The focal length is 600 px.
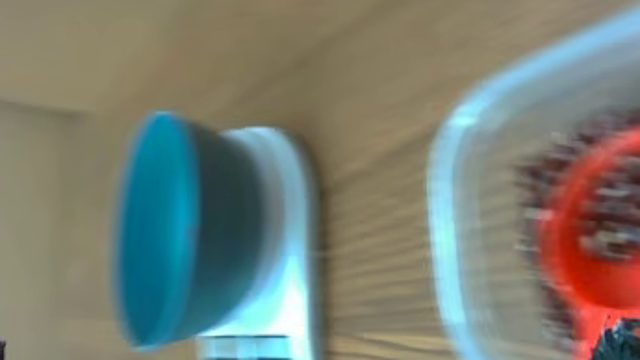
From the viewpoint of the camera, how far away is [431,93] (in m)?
0.355

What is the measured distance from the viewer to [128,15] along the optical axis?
2.475 ft

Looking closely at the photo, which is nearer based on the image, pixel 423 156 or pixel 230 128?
pixel 423 156

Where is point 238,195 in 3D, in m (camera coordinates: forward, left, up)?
(0.391, 0.053, -0.010)

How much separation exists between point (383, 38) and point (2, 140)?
36.18 inches

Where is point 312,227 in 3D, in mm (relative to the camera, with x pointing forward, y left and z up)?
(422, 5, -32)

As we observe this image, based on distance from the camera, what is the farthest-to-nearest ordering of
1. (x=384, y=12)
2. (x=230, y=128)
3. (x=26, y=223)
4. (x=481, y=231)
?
(x=26, y=223)
(x=230, y=128)
(x=384, y=12)
(x=481, y=231)

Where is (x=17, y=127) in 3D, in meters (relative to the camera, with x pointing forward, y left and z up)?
(1.091, 0.561, 0.098)

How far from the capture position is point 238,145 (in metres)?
0.423

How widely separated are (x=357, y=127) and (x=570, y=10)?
16.5cm

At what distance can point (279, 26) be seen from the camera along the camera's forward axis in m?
0.521

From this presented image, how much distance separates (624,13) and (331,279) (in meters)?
0.243

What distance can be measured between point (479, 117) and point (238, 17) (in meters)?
0.420

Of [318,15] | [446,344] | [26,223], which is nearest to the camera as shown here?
[446,344]

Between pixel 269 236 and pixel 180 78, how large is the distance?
1.204ft

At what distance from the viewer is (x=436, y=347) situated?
330 mm

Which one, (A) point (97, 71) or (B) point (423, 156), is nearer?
(B) point (423, 156)

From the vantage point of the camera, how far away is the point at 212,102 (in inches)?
24.51

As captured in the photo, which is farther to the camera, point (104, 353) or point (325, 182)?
point (104, 353)

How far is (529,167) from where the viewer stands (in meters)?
0.246

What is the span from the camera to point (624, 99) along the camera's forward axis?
0.212 meters

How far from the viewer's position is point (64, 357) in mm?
1000
